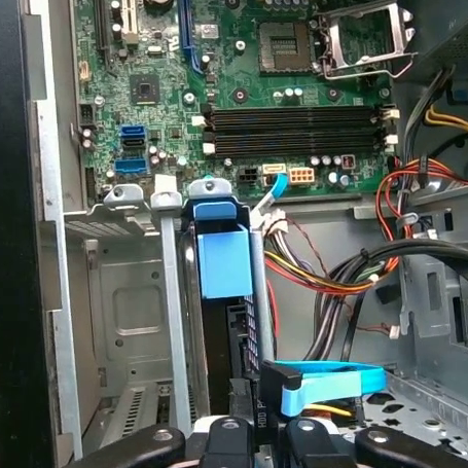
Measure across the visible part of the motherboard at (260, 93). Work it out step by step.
Real size ~ 24.4 cm
Edge pixels: (79, 97), (390, 91)
Size in the image = sqrt((390 - 79)**2 + (97 - 91)**2) = 311 px
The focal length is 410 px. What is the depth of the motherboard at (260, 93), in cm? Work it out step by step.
Depth = focal length * real size / size in the image = 410 * 24.4 / 311 = 32.2 cm
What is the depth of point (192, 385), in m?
0.17
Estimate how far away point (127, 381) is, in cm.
30.5
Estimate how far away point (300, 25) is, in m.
0.32
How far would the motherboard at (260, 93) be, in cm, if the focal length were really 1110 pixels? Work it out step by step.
Depth = focal length * real size / size in the image = 1110 * 24.4 / 311 = 87.1 cm
